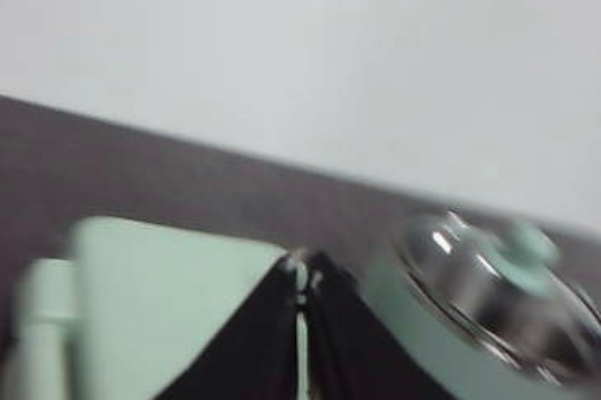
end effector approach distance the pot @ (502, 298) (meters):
0.310
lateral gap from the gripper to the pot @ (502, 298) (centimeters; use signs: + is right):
+13.2
